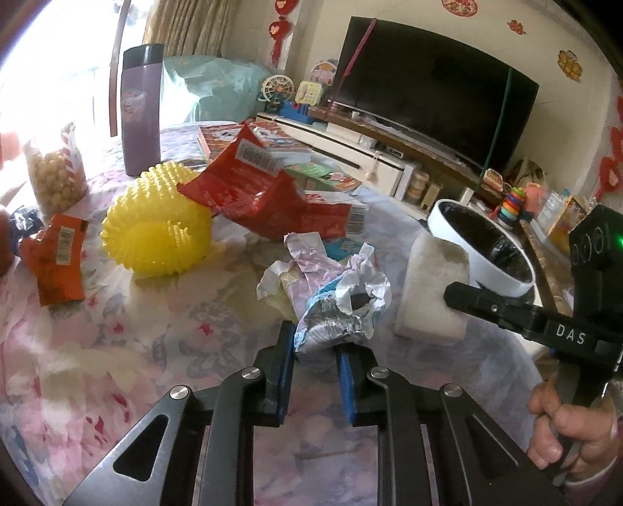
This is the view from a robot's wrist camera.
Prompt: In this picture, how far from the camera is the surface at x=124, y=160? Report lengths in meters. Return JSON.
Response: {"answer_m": 0.237}

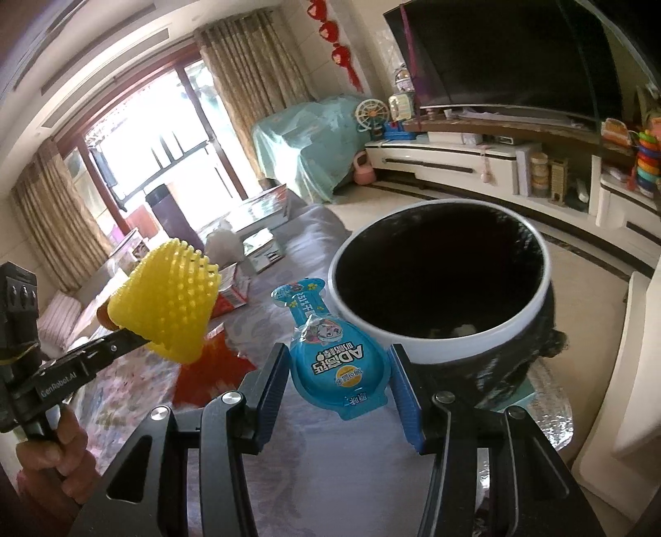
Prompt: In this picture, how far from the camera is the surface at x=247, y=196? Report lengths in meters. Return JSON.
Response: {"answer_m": 2.387}

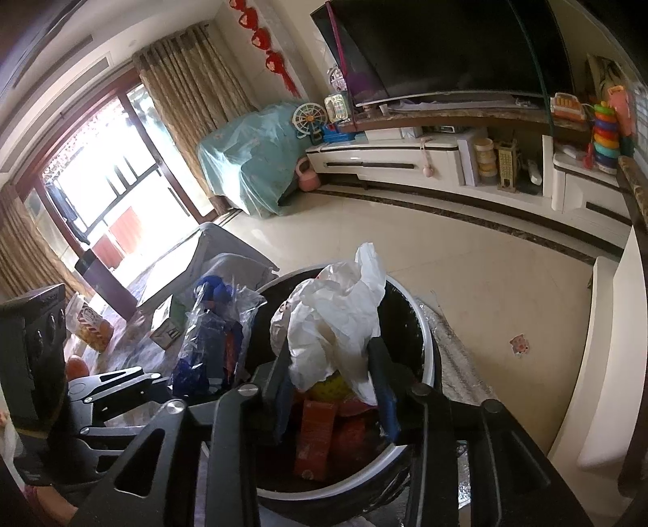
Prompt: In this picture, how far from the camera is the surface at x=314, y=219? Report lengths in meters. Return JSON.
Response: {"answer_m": 1.341}

